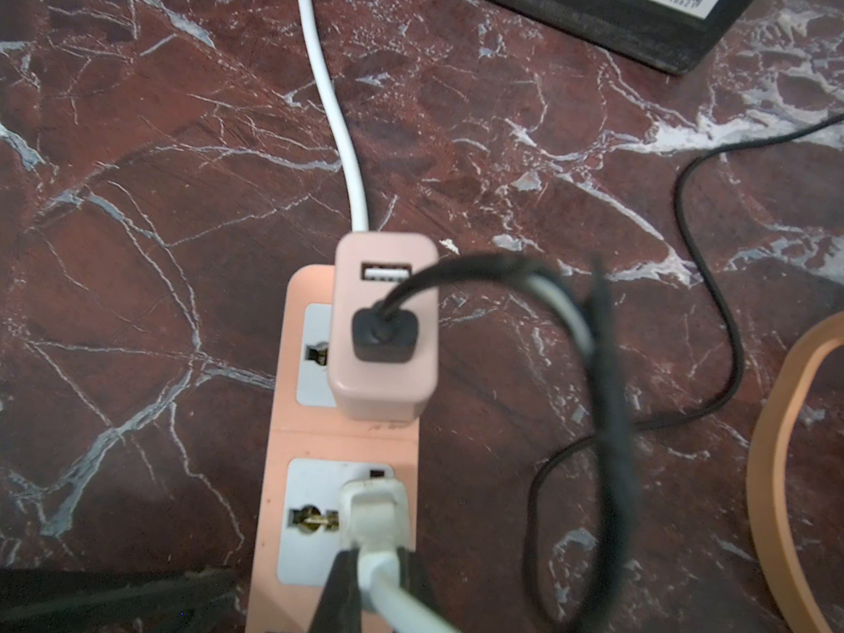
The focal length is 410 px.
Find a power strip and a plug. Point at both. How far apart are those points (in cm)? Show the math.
Power strip: pixel (319, 441), depth ≈ 13.4 cm
Plug: pixel (384, 352), depth ≈ 8.8 cm
Offset across the image ≈ 3.5 cm
Depth offset = 13.4 - 8.8 = 4.6 cm
Distance = √(offset across the image² + depth offset²) = √(3.5² + 4.6²) = 5.8 cm
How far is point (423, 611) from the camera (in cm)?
7.2
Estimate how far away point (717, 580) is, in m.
0.149
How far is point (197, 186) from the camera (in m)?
0.196
